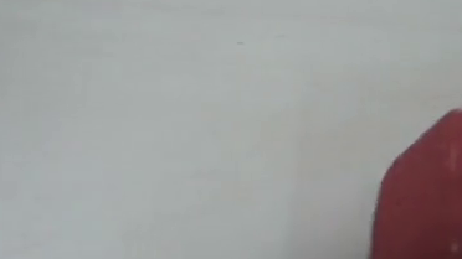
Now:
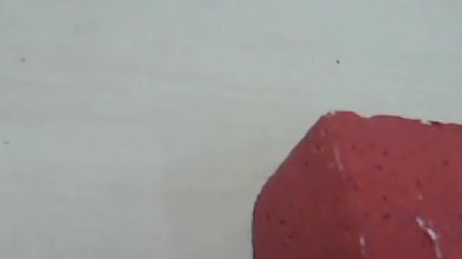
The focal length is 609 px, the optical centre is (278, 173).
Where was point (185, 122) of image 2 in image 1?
[428, 29]
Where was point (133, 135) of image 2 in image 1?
[382, 40]
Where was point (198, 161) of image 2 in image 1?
[436, 66]
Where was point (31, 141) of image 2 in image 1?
[302, 42]
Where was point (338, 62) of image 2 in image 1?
out of view
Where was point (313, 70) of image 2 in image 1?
out of view
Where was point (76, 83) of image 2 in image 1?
out of view
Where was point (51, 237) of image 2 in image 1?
[315, 122]
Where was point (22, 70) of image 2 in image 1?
out of view
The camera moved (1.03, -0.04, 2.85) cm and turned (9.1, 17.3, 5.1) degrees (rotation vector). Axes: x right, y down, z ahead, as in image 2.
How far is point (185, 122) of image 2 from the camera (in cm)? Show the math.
Same point in image 1: (428, 29)
Lens distortion: small
Without the rotation = (428, 29) rotated by (-9.1, -17.3, -5.1) degrees = (231, 127)
Shift in x = 231 - 185 = 46 px
Pixels from centre = 231 - 278 = -47 px
Depth = (focal length * move right - pixels from centre * move ahead) / shift = (609 * 1.03 - (-47) * 2.85) / 46 = (627.27 - (-133.95)) / 46 = 761.22 / 46 = 16.5 cm
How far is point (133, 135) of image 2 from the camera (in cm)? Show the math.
Same point in image 1: (382, 40)
Lens distortion: small
Without the rotation = (382, 40) rotated by (-9.1, -17.3, -5.1) degrees = (189, 139)
Shift in x = 189 - 133 = 56 px
Pixels from centre = 189 - 278 = -89 px
Depth = (focal length * move right - pixels from centre * move ahead) / shift = (609 * 1.03 - (-89) * 2.85) / 56 = (627.27 - (-253.65)) / 56 = 880.92 / 56 = 15.7 cm
